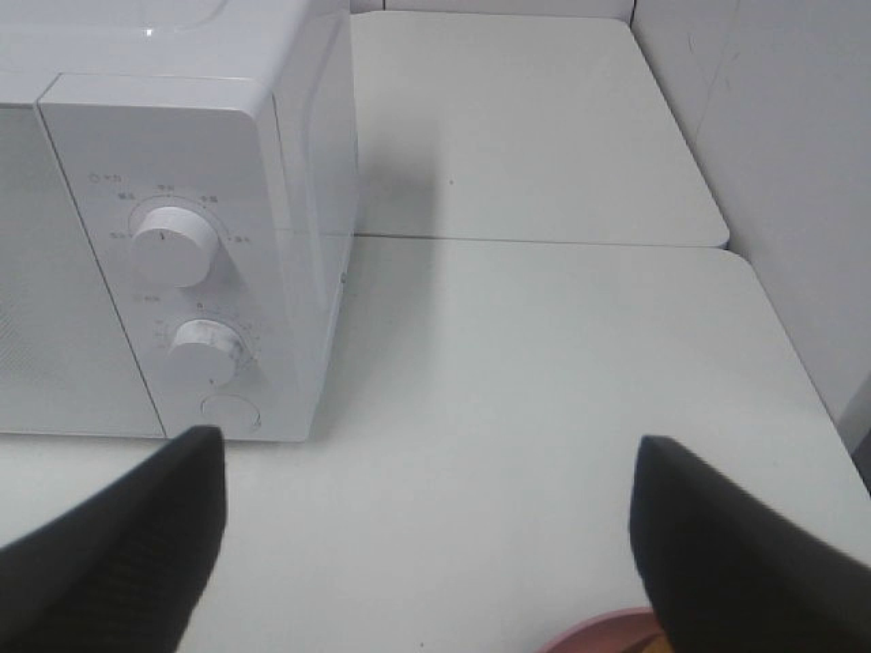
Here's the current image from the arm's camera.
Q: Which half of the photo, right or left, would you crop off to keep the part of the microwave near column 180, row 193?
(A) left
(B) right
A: B
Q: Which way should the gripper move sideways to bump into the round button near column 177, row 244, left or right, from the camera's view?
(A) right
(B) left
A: B
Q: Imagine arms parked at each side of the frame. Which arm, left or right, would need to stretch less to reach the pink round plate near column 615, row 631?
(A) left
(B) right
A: B
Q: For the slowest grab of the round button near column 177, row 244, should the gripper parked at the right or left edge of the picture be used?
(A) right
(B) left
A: A
